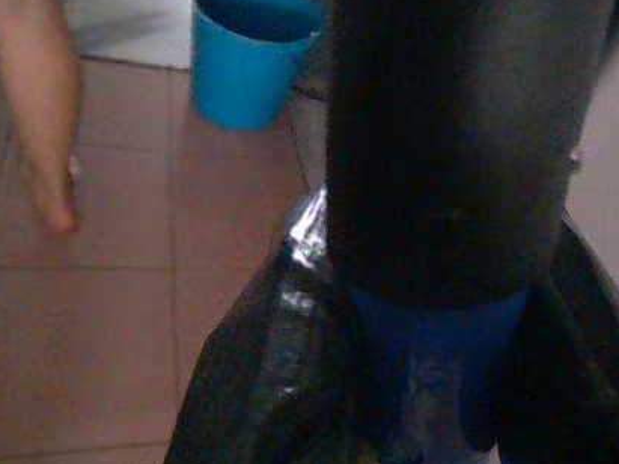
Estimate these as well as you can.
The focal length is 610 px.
Prompt: How far are the surface at (502, 277) and the surface at (51, 104) from each other? Tell me briefly.
Response: Around 35.5 inches, point to point.

Prompt: Taking the surface at (434, 393) as the reference, how far behind it is the surface at (51, 104) in depth? Tell me briefly.
Response: The surface at (51, 104) sits 31.2 inches further back.

Prompt: What distance separates the surface at (476, 410) from the surface at (198, 237)? Tell me briefly.
Response: Somewhere around 38.4 inches.

Prompt: Has the surface at (198, 237) got more than 20 inches of space between it and the camera?
Response: Yes

Prompt: the surface at (618, 302) vs the surface at (29, 288), which is further away
Tell me briefly.
Response: Probably the surface at (29, 288).

Prompt: From this vantage point, how far off is the surface at (476, 410)? Tell me briefly.
Response: 2.8 inches.

Prompt: From this vantage point, how far off is the surface at (502, 277)? Tell me briefly.
Response: It's about 2.4 inches away.

Prompt: So how far is the surface at (434, 393) from the surface at (29, 288)? Tell me briefly.
Response: Estimated: 37.0 inches.

